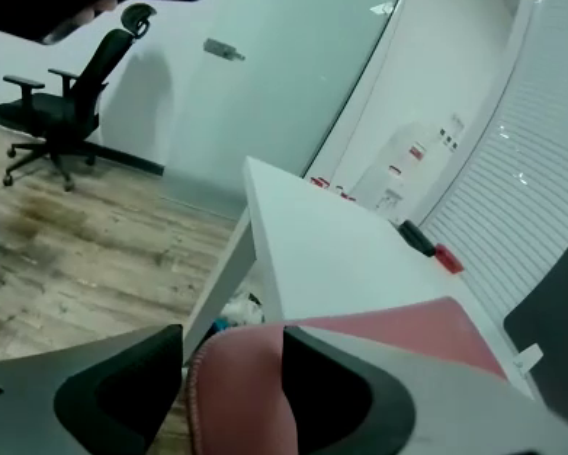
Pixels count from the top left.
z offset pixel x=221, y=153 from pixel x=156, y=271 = 15.4 in
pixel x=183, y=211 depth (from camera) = 53.6 in
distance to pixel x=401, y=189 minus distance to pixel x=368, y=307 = 65.5 in
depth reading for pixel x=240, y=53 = 39.7 in
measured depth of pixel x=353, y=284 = 8.8 in
